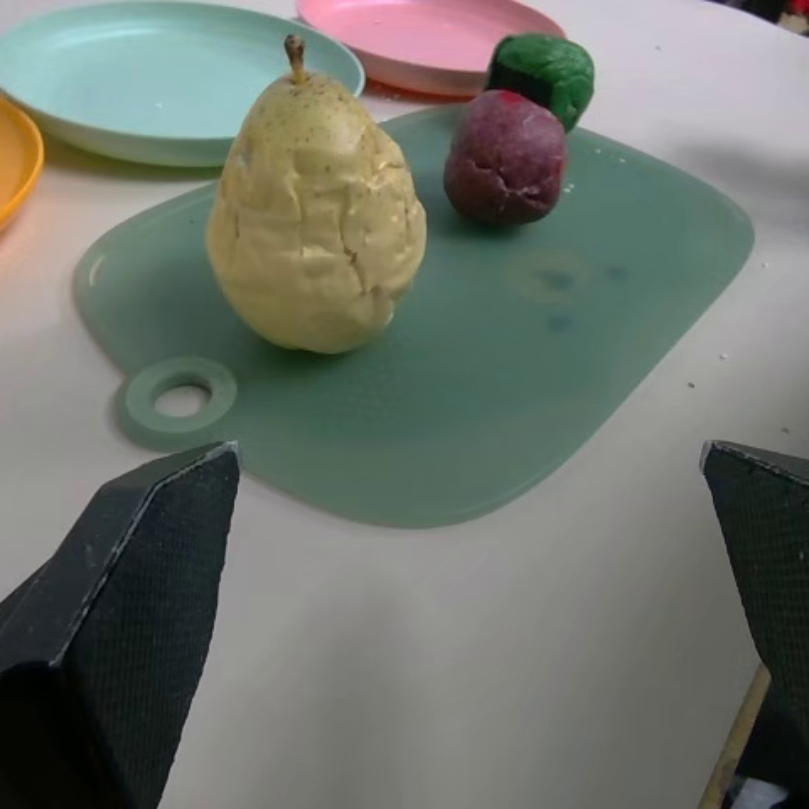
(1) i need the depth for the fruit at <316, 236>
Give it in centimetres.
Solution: 18.7 cm
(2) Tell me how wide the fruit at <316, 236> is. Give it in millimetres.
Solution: 64 mm
